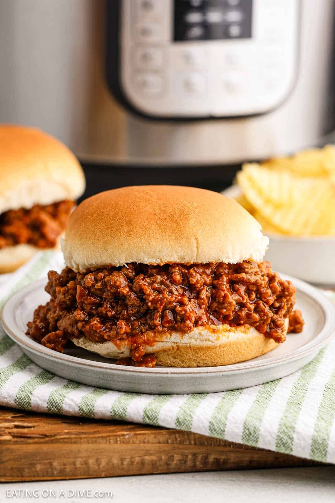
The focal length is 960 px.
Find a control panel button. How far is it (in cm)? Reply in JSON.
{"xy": [189, 57], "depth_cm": 69.5}
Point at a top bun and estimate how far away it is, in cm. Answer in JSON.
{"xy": [160, 229], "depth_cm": 46.2}
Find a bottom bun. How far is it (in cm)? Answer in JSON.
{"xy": [194, 347], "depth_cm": 45.9}
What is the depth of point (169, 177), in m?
0.746
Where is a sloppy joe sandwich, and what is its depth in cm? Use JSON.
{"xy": [165, 282], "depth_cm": 46.3}
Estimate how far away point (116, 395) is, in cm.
44.0
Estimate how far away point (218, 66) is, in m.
0.702
